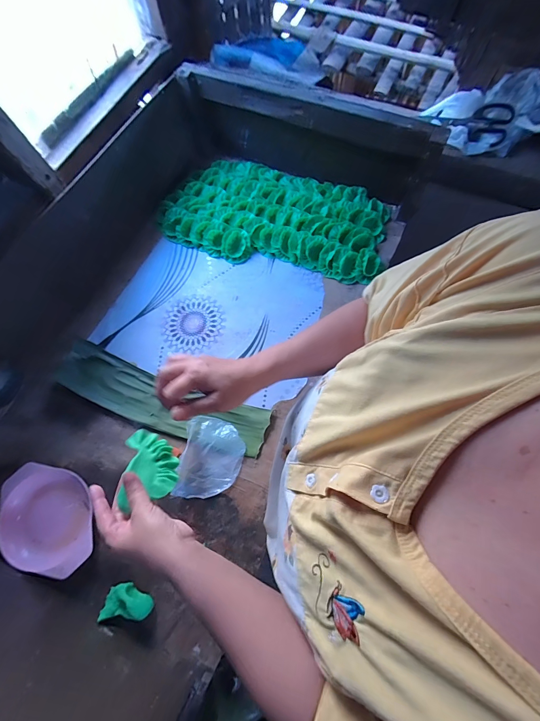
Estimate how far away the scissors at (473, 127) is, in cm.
62.3
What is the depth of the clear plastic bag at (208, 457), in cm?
56.0
